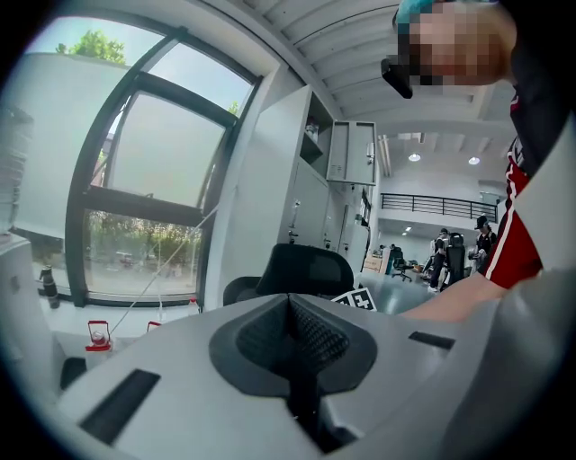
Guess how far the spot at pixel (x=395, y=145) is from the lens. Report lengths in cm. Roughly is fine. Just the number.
424
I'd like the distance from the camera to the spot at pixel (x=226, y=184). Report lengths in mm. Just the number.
898
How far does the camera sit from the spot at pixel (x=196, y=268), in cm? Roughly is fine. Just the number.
100
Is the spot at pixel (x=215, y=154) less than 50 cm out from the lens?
no
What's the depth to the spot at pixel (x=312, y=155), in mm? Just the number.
788
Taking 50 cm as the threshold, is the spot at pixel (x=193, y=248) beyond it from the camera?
yes
